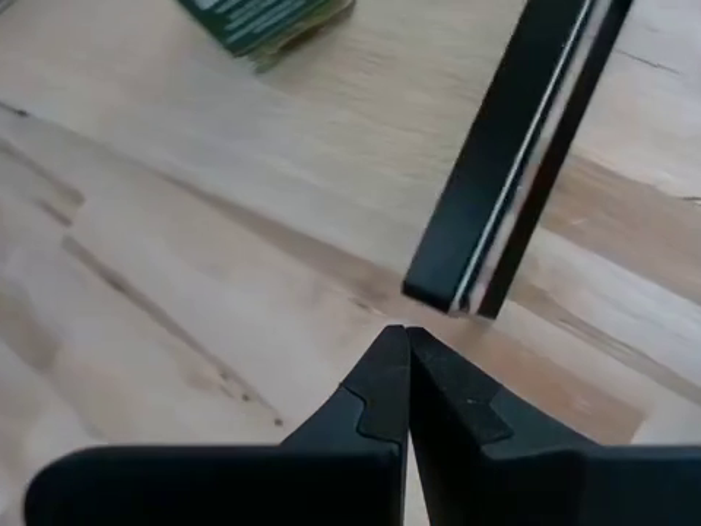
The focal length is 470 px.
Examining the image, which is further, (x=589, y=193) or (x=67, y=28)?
(x=67, y=28)

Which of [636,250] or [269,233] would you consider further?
[269,233]

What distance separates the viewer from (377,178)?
29.1cm

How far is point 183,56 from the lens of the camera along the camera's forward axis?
13.78 inches

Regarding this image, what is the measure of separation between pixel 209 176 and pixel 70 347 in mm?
164

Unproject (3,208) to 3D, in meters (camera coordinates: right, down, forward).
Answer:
(-0.283, -0.045, 0.390)

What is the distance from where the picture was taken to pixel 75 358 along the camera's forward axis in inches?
13.68

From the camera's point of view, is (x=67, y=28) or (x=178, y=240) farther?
(x=67, y=28)

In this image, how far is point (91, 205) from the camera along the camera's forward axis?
1.182 ft

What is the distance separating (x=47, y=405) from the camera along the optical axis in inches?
13.78

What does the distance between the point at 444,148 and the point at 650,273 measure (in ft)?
0.43

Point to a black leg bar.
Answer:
(514, 162)

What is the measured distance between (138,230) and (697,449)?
360mm

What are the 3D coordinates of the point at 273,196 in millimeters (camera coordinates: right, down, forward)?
(-50, -44, 312)

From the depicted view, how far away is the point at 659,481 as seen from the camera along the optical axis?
34 mm

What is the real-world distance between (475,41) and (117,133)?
0.27m

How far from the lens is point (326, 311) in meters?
0.29

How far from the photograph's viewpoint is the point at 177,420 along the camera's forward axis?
31.4 centimetres
